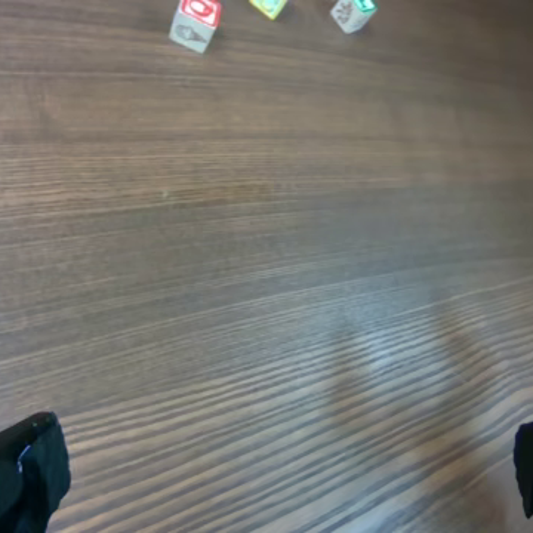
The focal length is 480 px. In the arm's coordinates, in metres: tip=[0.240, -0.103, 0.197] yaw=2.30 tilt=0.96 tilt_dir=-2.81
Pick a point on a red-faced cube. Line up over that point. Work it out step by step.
Red-faced cube: pixel (190, 30)
Going straight down, the gripper lands at: (113, 457)
Error right in the picture ≈ 0.008 m
Error up in the picture ≈ 0.315 m
Picture right, in the arm's axes = (cos(yaw), sin(yaw)) = (cos(2.30), sin(2.30)) = (-0.666, 0.746)
Picture up, in the arm's axes = (-sin(yaw), cos(yaw)) = (-0.746, -0.666)
Move = error right × picture right + error up × picture up = 0.008 × (-0.666, 0.746) + 0.315 × (-0.746, -0.666) = (-0.240, -0.204) m
Goal = tip + move = (0.240, -0.103) + (-0.240, -0.204) = (0.000, -0.307) m
Length of the move = √((-0.240)² + (-0.204)²) = 0.315 m
Already lined up (within 0.02 m)? 0.315 ≥ 0.02, so no
